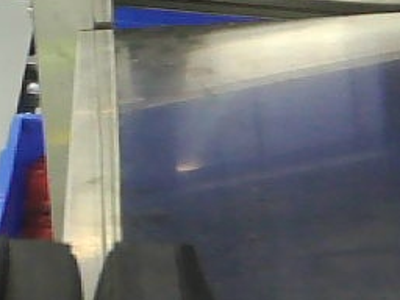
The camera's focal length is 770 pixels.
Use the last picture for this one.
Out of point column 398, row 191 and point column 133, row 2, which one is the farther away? Point column 133, row 2.
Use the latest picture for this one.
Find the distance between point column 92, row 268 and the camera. 36.2 cm.
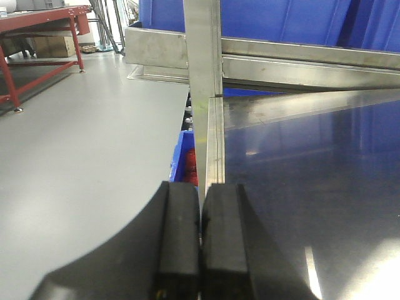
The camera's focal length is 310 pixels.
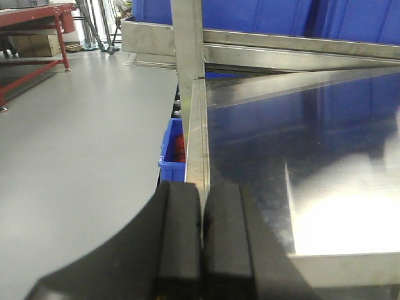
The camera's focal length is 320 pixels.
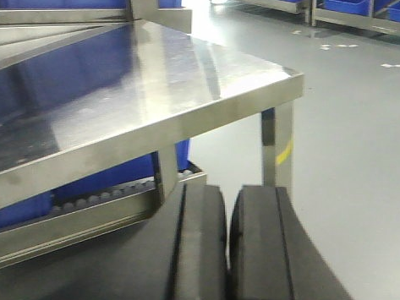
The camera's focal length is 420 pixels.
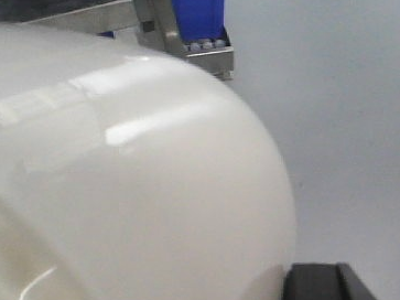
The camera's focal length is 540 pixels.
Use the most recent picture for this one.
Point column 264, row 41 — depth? 190.4 cm.
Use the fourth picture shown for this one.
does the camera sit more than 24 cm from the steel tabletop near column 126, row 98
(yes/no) Yes.
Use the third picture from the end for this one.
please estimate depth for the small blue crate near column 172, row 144 106.6 cm.
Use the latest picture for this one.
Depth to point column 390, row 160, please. 144.4 cm.
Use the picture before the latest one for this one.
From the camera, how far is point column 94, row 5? 88.3 cm.
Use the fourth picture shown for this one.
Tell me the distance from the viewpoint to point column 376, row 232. 140.4 cm.
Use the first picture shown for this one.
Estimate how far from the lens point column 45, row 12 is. 58.7 cm.
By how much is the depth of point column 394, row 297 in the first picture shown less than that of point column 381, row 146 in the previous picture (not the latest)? 150.6 cm.
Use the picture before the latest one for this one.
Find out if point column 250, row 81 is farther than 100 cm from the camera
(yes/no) No.
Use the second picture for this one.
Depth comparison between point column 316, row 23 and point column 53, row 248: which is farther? Point column 53, row 248.
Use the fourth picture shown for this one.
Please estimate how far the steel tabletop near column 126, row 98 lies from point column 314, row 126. 166.4 cm.
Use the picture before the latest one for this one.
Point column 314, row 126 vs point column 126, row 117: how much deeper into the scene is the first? 158.3 cm.
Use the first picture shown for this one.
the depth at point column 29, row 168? 101.9 cm.
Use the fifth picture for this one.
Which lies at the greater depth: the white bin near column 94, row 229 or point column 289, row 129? Point column 289, row 129.
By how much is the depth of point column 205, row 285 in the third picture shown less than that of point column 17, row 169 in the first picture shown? 87.7 cm.
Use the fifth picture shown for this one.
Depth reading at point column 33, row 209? 7.6 cm.
